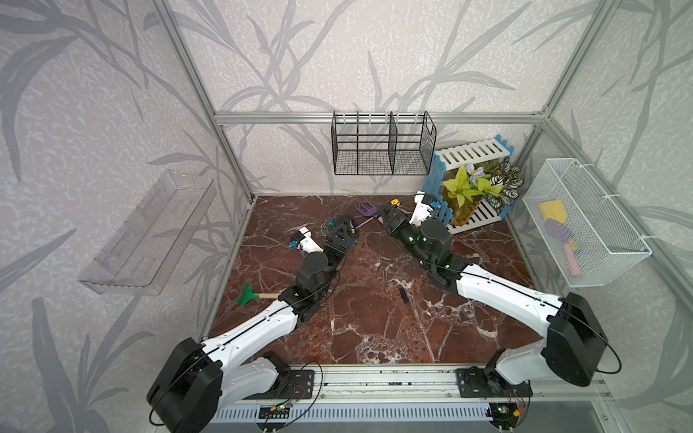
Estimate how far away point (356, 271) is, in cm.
98.8
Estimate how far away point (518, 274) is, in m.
0.975
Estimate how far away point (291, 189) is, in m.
1.252
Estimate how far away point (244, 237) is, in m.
1.090
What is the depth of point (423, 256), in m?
0.627
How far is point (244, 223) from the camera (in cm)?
117.1
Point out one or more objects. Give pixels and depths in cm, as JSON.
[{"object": "black battery cover", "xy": [403, 295], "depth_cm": 93.1}, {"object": "green potted plant", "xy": [494, 183], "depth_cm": 89.9}]
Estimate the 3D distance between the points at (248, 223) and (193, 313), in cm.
39.8
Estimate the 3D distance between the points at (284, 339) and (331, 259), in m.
0.352
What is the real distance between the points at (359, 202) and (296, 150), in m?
0.350
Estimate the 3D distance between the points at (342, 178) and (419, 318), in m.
0.673
